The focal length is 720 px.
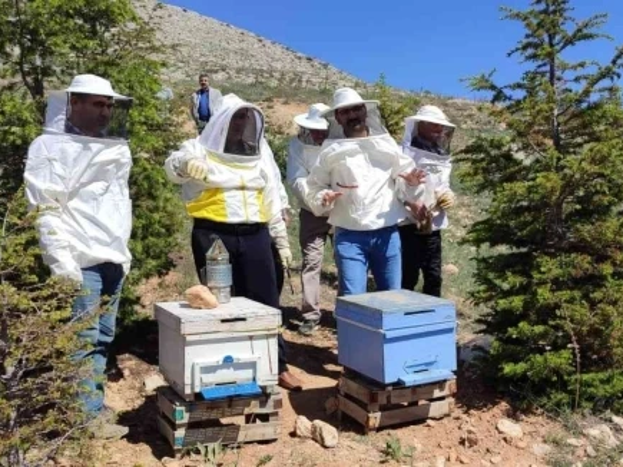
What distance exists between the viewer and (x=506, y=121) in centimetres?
508

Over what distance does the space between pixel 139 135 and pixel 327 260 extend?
5.46 m

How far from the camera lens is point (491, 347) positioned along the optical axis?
5.13 meters

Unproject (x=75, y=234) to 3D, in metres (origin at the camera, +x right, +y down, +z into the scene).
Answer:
(-1.34, 0.00, 4.26)

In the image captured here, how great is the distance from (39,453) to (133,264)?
2.75 meters

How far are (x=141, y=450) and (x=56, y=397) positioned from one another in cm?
143

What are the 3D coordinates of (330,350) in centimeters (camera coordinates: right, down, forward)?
(17, 104, 642)

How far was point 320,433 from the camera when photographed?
14.5 feet

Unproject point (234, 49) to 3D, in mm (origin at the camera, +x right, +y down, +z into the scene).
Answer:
(-6461, -15574, 61852)

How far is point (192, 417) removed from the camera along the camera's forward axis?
13.6ft

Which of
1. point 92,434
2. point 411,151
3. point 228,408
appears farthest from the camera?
point 411,151

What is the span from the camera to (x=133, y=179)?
5.77 meters

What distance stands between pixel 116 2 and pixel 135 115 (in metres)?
0.97

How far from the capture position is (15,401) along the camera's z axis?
115 inches

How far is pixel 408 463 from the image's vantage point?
4212mm

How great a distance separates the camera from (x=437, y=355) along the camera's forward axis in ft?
14.6

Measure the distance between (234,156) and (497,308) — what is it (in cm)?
217

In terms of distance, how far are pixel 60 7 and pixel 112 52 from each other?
0.82 meters

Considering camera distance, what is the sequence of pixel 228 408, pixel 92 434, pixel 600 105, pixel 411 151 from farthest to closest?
pixel 411 151, pixel 600 105, pixel 228 408, pixel 92 434

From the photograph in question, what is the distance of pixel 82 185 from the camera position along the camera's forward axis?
14.1 feet

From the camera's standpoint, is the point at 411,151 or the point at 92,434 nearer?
the point at 92,434

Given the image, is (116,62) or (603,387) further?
(116,62)

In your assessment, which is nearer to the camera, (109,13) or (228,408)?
(228,408)
